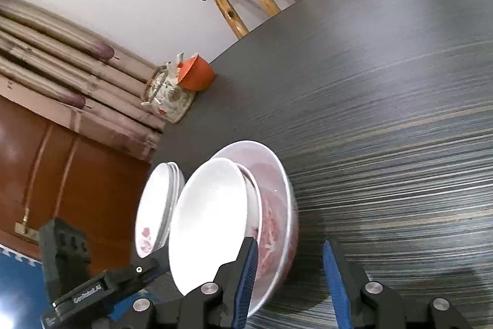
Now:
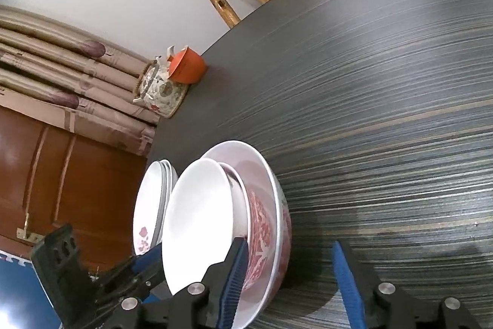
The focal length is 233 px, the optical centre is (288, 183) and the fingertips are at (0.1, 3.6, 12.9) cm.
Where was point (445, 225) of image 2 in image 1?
[440, 219]
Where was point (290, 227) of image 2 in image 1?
[298, 223]
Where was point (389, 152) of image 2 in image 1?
[386, 156]
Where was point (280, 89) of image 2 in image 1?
[287, 98]
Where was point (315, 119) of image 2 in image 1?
[320, 126]
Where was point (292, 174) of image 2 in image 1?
[297, 176]
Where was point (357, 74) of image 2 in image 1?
[360, 85]
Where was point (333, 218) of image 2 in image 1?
[334, 216]
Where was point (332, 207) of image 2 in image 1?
[334, 205]
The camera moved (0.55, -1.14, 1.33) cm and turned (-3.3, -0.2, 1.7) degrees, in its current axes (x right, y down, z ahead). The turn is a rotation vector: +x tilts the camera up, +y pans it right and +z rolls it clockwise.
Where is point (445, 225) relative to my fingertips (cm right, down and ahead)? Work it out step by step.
Same point in image 1: (440, 219)
Lens distortion: too large to triangulate
Depth by eye ≈ 11.4 cm
Right of the camera ≈ 9.3 cm
Down from the camera ≈ 2.5 cm
Offset = (right, down, depth) − fingertips = (9.3, 2.5, 11.4) − (0.1, 3.6, 12.9) = (9.2, -1.1, -1.5) cm
Between the fingers? no
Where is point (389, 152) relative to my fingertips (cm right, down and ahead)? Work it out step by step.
Same point in image 1: (386, 156)
Lens distortion: small
With the camera's turn undone = (386, 156) rotated by (3.3, 0.2, -1.7) degrees = (387, 139)
Disparity in y = 139 − 152 = -13 px
Pixels from centre = 139 − 183 = -44 px
Depth = (focal length × move down − pixels from centre × move ahead) / disparity = (233 × (-1.14) − (-44) × 1.33) / (-13) = (-265.62 − (-58.52)) / (-13) = -207.1 / (-13) = 15.9 cm
Right of the camera ≈ 7.4 cm
Down from the camera ≈ -2.3 cm
Offset = (right, down, depth) − fingertips = (7.4, -2.3, 15.9) − (0.1, 3.6, 12.9) = (7.3, -5.9, 3.0) cm
Between the fingers? no
